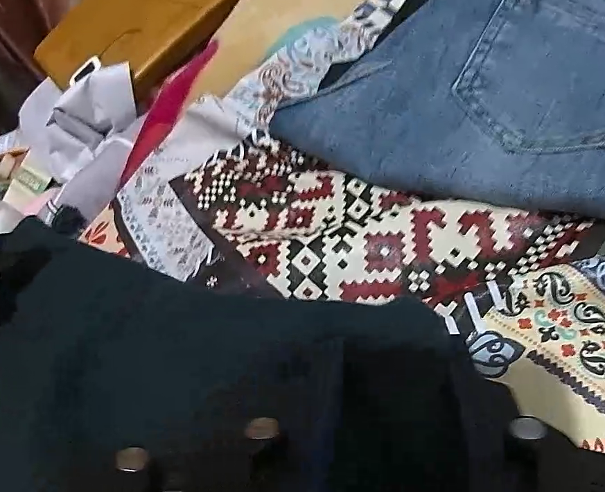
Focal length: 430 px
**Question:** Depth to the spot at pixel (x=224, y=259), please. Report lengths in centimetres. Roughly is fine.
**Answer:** 21 centimetres

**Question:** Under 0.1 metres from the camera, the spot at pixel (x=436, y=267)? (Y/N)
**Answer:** N

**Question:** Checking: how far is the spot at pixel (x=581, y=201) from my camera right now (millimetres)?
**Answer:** 142 millimetres

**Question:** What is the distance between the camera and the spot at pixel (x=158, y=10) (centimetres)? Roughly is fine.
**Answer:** 43 centimetres

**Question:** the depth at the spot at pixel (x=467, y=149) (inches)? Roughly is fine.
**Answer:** 8 inches

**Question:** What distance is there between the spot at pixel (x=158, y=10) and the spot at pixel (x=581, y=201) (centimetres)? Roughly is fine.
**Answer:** 48 centimetres

